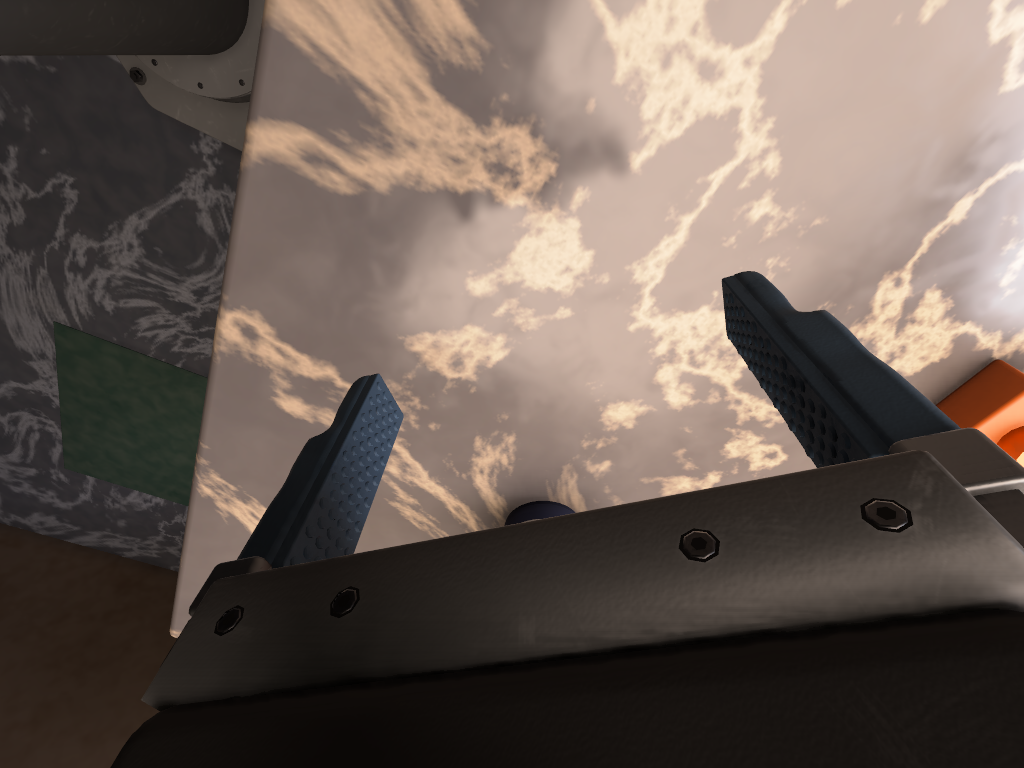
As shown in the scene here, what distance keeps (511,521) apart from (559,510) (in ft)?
0.12

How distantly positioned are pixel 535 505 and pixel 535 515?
0.034 feet

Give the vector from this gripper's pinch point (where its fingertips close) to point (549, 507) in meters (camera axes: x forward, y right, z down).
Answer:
(0.209, 0.018, 0.104)

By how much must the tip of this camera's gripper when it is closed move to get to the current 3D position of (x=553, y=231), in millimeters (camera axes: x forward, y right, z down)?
(96, 11, -71)

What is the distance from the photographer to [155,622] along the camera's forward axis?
1.56 m

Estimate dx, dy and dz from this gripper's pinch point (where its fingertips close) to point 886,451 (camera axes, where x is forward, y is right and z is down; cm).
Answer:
(-7.9, 4.9, 2.0)

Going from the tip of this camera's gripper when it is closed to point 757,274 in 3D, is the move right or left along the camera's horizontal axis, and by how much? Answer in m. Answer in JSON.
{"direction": "right", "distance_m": 0.057}

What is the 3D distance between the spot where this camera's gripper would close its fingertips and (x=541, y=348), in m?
0.14

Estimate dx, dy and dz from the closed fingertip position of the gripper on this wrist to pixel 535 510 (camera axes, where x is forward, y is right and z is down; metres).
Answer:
(0.207, 0.007, 0.106)

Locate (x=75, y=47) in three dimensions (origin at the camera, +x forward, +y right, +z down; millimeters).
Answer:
(460, -424, -327)

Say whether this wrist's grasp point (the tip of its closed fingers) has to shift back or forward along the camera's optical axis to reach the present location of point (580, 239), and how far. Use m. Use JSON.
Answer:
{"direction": "forward", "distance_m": 0.098}

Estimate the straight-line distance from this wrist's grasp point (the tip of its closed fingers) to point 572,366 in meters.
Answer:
0.15

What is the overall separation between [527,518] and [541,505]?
0.02 meters

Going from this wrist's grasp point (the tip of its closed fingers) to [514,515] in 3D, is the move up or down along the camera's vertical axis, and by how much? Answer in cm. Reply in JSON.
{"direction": "down", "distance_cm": 11.2}

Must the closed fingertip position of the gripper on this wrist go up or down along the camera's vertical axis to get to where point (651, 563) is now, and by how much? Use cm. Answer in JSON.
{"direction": "down", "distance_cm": 3.2}

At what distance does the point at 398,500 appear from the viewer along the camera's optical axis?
0.38 m

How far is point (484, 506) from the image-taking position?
37.5 cm

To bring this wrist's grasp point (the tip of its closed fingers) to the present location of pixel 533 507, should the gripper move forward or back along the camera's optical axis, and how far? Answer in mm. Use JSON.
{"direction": "forward", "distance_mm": 210}

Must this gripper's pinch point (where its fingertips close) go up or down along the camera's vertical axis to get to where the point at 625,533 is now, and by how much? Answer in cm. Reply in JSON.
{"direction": "down", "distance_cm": 3.0}

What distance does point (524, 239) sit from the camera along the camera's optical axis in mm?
253
